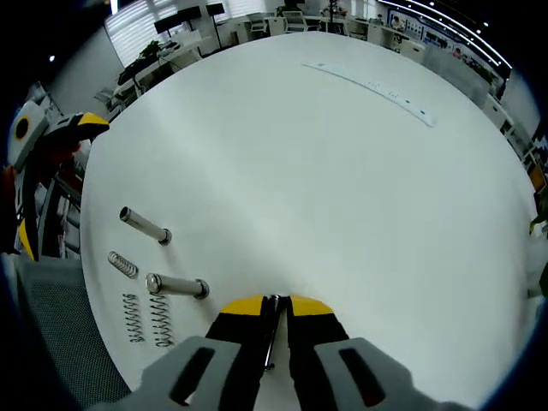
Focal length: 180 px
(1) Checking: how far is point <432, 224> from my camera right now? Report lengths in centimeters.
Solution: approx. 12.8cm
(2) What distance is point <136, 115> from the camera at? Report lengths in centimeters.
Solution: approx. 31.7cm
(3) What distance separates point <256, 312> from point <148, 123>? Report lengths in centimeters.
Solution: approx. 39.4cm
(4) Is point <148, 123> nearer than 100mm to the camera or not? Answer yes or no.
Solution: no
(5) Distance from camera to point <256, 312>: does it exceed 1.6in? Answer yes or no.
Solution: yes
